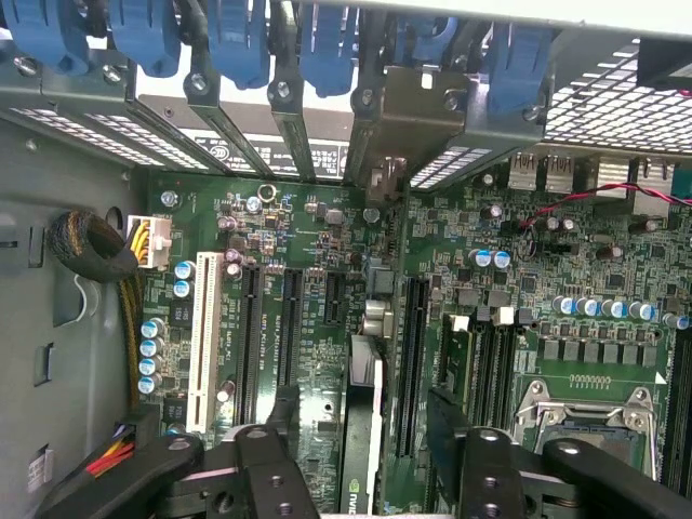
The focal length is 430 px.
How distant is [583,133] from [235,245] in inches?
6.33

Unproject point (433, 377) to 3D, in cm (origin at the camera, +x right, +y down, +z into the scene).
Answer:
(4.5, 5.8, 21.7)

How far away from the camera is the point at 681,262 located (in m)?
0.22

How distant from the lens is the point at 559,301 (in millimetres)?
212

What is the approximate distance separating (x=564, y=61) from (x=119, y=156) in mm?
163

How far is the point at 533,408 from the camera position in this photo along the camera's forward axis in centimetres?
21.9

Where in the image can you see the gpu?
(361,455)

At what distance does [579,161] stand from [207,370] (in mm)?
201

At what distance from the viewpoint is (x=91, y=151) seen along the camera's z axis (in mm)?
166

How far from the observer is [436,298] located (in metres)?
0.22

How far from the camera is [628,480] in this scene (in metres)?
0.08

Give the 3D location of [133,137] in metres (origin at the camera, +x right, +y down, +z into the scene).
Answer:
(-0.070, -0.042, 0.141)

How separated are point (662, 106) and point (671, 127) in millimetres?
24

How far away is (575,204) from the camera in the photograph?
0.21 meters

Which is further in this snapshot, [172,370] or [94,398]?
[172,370]

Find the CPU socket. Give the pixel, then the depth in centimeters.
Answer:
(584, 415), 21.7 centimeters

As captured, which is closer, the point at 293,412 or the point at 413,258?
the point at 293,412

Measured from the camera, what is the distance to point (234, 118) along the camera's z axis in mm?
116

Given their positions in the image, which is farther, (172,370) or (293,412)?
(172,370)
